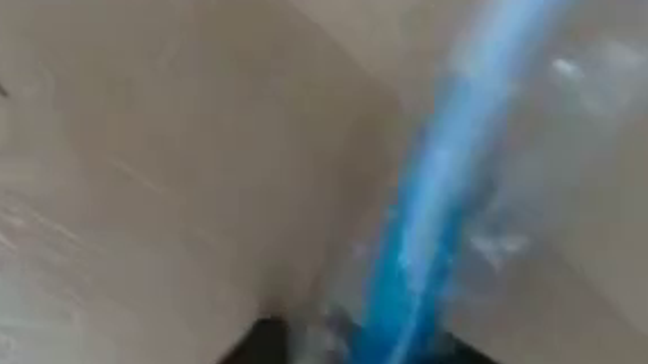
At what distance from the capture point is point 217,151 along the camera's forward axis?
0.08m

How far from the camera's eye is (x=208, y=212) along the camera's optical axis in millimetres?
86

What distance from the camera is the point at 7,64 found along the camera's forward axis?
0.08 metres

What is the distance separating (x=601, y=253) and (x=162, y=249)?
52 millimetres

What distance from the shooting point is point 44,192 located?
0.274 feet

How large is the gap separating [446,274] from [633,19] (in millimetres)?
34

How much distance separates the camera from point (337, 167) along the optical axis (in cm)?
8.5

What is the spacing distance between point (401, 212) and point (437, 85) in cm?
1.5

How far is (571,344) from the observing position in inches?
3.67

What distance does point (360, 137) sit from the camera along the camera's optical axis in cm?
8.4

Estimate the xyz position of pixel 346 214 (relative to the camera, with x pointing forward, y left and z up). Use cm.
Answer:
(8.6, -0.3, -0.4)

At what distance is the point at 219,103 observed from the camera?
8.1cm

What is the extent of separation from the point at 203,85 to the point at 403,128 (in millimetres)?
22

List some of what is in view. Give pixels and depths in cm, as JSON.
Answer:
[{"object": "wrapped blue toothbrush", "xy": [474, 212], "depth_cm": 8.5}]

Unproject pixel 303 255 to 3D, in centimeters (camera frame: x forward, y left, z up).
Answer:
(8.8, 0.3, -0.9)
